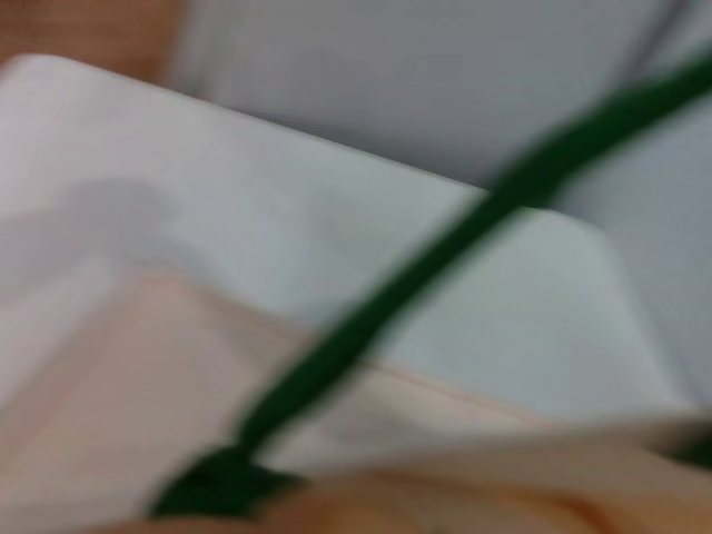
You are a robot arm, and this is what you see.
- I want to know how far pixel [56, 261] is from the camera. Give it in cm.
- 36.7 centimetres.
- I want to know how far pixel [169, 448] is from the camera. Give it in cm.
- 30.7 centimetres.
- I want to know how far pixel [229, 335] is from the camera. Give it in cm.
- 37.1 centimetres.
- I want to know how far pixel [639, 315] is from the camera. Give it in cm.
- 54.3 centimetres.
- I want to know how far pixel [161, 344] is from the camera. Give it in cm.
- 35.2 centimetres.
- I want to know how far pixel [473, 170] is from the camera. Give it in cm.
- 68.9 centimetres.
